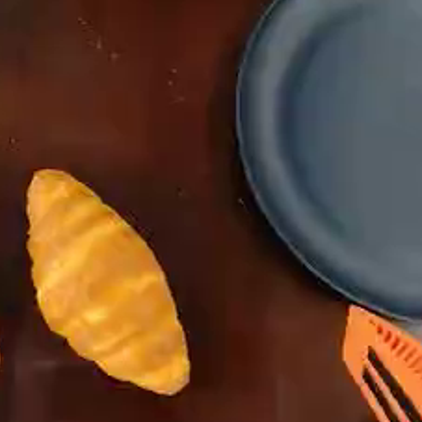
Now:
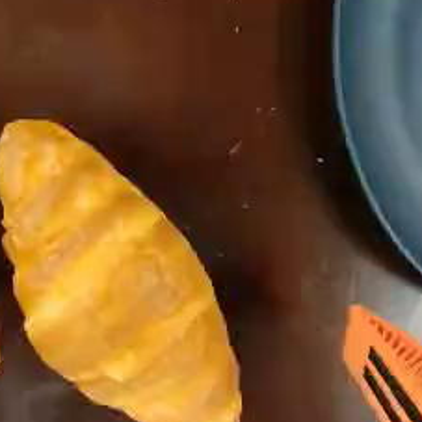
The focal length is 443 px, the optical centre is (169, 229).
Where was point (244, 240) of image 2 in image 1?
[190, 254]
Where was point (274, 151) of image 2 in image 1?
[208, 195]
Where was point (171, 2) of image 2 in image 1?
[139, 108]
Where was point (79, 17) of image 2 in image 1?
[83, 117]
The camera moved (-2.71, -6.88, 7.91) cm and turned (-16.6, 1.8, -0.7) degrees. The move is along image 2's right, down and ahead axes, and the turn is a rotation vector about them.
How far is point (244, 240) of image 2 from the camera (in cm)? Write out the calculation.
Match in image 1: (190, 254)
Lens distortion: small
Corrected for the turn = (190, 254) rotated by (16.6, -1.8, 0.7) degrees = (177, 124)
Shift in y = 124 - 240 = -116 px
Pixels from centre = 124 - 229 = -105 px
Depth = (focal length * move down - pixels from centre * move ahead) / shift = (443 * (-6.88) - (-105) * 7.91) / (-116) = (-3047.84 - (-830.55)) / (-116) = -2217.29 / (-116) = 19.1 cm
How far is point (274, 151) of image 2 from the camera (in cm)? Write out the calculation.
Match in image 1: (208, 195)
Lens distortion: small
Corrected for the turn = (208, 195) rotated by (16.6, -1.8, 0.7) degrees = (197, 60)
Shift in y = 60 - 151 = -91 px
Pixels from centre = 60 - 229 = -169 px
Depth = (focal length * move down - pixels from centre * move ahead) / shift = (443 * (-6.88) - (-169) * 7.91) / (-91) = (-3047.84 - (-1336.79)) / (-91) = -1711.05 / (-91) = 18.8 cm
